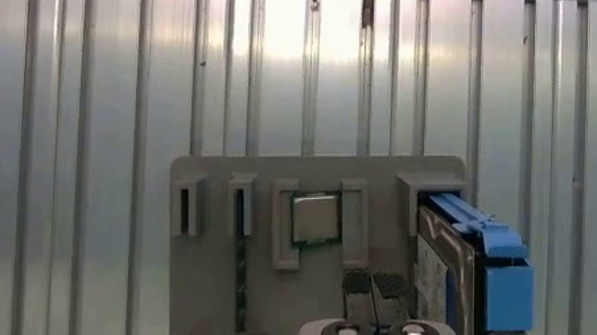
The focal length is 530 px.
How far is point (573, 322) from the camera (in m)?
0.380
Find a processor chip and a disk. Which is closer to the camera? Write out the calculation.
Processor chip: pixel (313, 218), depth ≈ 35.7 cm
Disk: pixel (477, 260), depth ≈ 22.2 cm
Compare the depths: 22.2 < 35.7
Closer: disk
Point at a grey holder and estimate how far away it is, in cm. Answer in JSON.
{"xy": [214, 297], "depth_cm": 36.2}
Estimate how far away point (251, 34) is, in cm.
38.0
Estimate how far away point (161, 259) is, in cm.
36.8
